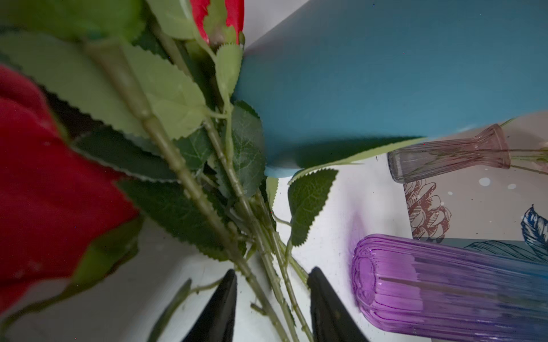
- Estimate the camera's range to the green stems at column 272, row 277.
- 12.5 centimeters.
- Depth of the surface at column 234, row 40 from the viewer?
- 9.8 centimeters.
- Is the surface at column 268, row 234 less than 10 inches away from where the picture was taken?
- Yes.
